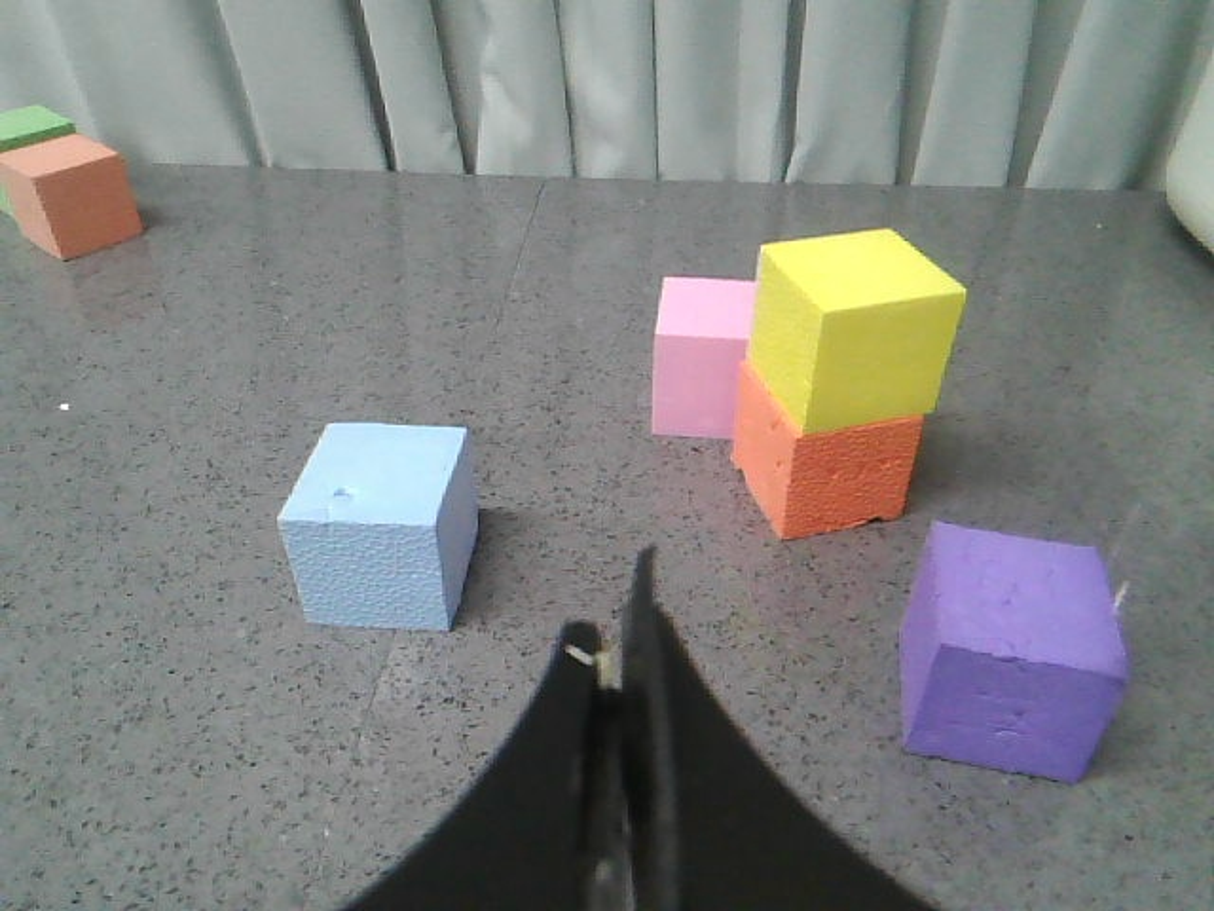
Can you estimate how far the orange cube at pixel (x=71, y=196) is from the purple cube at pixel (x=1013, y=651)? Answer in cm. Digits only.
62.6
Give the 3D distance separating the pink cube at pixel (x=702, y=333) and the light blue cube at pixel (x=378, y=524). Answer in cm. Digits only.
18.5
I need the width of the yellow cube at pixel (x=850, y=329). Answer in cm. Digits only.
8.8
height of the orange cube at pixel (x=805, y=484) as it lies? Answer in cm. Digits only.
5.4
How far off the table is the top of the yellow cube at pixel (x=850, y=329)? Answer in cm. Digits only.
11.9
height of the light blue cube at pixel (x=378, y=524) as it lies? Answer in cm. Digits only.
5.9
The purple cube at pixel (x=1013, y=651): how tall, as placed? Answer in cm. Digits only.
6.0
